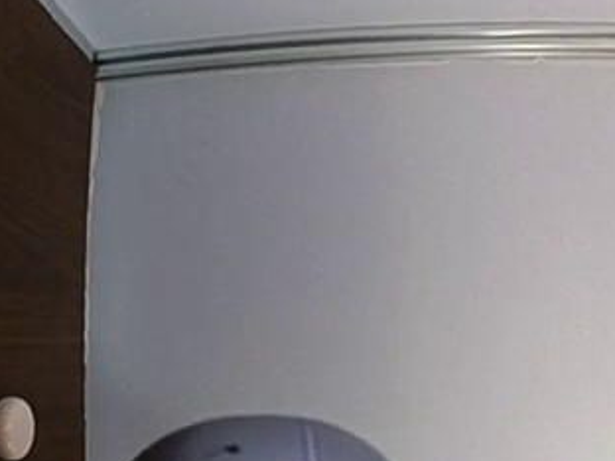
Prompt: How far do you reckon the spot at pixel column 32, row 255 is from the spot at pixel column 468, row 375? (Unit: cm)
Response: about 44.1 cm

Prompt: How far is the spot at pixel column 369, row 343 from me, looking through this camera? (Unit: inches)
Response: about 26.7 in

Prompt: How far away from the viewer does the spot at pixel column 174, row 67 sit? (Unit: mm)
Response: about 741 mm

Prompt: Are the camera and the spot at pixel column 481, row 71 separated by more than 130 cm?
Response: nope

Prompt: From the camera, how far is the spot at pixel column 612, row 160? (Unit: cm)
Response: about 69.9 cm

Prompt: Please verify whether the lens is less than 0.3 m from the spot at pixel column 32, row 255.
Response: nope

